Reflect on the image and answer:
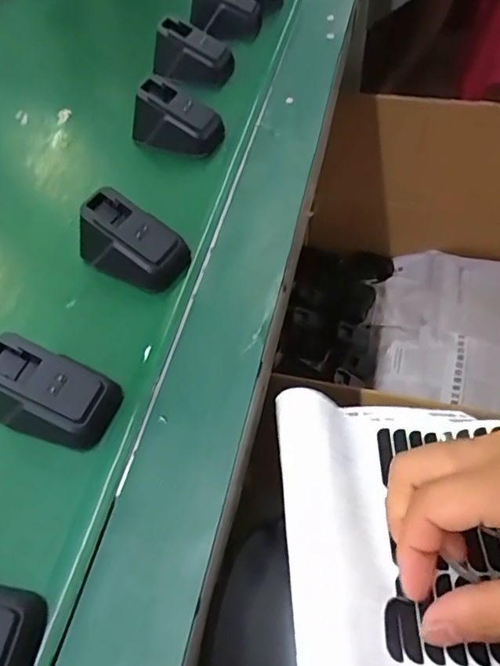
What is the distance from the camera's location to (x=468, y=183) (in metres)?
0.782

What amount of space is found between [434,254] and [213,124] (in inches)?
23.73

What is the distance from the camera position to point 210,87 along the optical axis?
1.556 feet

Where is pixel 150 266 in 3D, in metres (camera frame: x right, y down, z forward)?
(-0.062, -0.041, 0.322)

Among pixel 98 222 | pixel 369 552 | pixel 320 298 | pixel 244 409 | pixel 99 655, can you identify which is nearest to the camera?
pixel 99 655

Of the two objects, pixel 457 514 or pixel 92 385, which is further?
pixel 92 385

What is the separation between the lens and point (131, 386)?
0.299 metres

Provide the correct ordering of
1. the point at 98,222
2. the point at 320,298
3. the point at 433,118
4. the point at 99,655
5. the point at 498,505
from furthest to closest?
the point at 320,298 > the point at 433,118 > the point at 98,222 > the point at 99,655 > the point at 498,505

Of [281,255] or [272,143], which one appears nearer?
[281,255]

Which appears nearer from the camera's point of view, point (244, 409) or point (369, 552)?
point (369, 552)

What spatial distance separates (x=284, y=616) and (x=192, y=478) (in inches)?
2.88

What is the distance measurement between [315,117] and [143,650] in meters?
0.401

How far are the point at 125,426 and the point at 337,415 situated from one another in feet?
0.385

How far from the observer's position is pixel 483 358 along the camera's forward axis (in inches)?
29.99

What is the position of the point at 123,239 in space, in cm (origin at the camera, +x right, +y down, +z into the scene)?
(-7.9, -5.8, 32.2)

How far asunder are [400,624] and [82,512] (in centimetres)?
15.9

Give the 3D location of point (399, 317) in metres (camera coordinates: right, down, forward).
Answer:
(0.250, -0.026, 0.867)

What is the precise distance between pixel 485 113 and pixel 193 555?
67.7 centimetres

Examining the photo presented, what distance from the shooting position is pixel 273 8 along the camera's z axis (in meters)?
0.532

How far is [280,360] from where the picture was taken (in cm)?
81.2

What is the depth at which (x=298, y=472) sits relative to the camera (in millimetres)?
267

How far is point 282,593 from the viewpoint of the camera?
23.1cm

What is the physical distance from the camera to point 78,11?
1.035 meters
